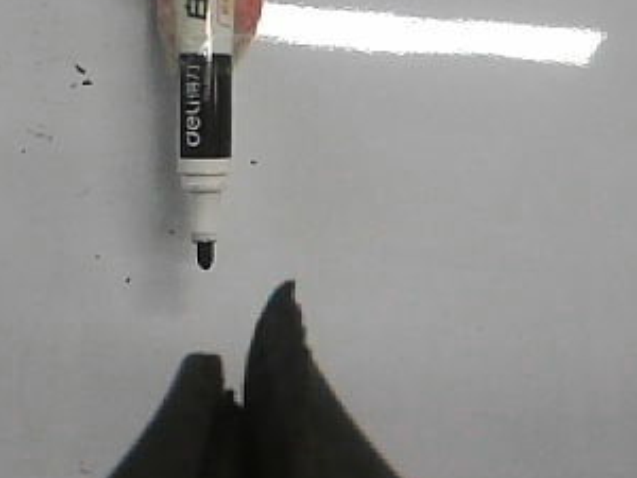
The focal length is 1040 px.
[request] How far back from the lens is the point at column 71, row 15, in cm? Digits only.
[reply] 28.8
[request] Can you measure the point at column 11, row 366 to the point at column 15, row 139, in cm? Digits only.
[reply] 6.6
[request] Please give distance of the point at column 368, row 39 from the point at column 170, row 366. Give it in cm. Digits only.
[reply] 11.2
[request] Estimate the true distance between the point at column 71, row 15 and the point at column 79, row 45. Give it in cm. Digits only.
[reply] 0.9
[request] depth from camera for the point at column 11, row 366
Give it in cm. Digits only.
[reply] 29.9
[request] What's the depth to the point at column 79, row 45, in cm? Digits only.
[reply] 29.0
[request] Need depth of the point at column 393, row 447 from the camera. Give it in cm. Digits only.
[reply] 31.9
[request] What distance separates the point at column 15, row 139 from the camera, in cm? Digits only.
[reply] 29.1
